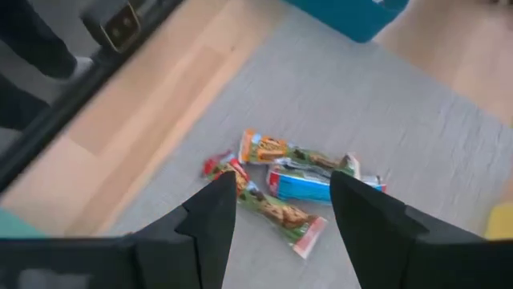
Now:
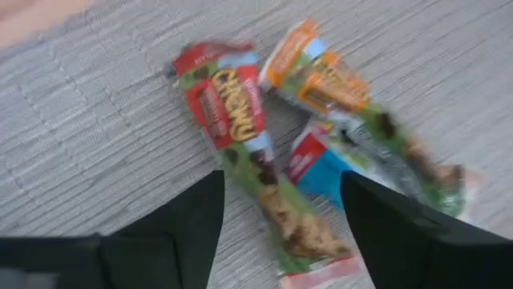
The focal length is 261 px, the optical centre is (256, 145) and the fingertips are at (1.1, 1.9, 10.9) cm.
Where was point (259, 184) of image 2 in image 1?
[258, 202]
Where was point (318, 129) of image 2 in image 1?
[274, 169]
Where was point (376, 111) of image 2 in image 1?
[292, 151]
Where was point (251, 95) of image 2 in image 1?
[239, 169]
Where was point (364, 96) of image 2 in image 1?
[285, 147]
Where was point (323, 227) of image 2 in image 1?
[294, 208]
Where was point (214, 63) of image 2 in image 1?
[219, 164]
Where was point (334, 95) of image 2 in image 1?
[272, 153]
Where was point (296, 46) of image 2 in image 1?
[248, 140]
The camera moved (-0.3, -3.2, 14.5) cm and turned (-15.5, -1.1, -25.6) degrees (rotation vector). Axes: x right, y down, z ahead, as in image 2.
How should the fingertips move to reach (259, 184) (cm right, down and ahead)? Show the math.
In image 1: (258, 202)
Lens distortion: small
Corrected for the turn = (258, 202) rotated by (15.5, 1.1, 25.6) degrees = (254, 129)
Shift in y = 129 − 184 = -55 px
Pixels from centre = 129 − 145 = -16 px
Depth = (focal length × move down − pixels from centre × move ahead) / shift = (261 × (-3.2) − (-16) × 14.5) / (-55) = (-835.2 − (-232)) / (-55) = -603.2 / (-55) = 11.0 cm
Right of the camera = (x − centre x) × depth / focal length = (259 − 256) × 11.0 / 261 = 0.1 cm
Down from the camera = (y − centre y) × depth / focal length = (184 − 145) × 11.0 / 261 = 1.6 cm
Offset = (right, down, depth) − fingertips = (0.1, 1.6, 11.0) − (1.1, 1.9, 10.9) = (-1.0, -0.3, 0.1) cm
Between the fingers? yes
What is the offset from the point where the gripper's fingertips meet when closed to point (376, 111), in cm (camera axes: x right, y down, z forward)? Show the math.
In image 1: (292, 151)
Lens distortion: small
Corrected for the turn = (292, 151) rotated by (15.5, 1.1, 25.6) degrees = (307, 98)
Shift in x = 307 − 376 = -69 px
Pixels from centre = 307 − 256 = 51 px
Depth = (focal length × move right − pixels from centre × move ahead) / shift = (261 × (-0.3) − 51 × 14.5) / (-69) = (-78.3 − 739.5) / (-69) = -817.8 / (-69) = 11.9 cm
Right of the camera = (x − centre x) × depth / focal length = (376 − 256) × 11.9 / 261 = 5.5 cm
Down from the camera = (y − centre y) × depth / focal length = (111 − 145) × 11.9 / 261 = -1.6 cm
Offset = (right, down, depth) − fingertips = (5.5, -1.6, 11.9) − (1.1, 1.9, 10.9) = (4.4, -3.5, 1.0) cm
Between the fingers? no
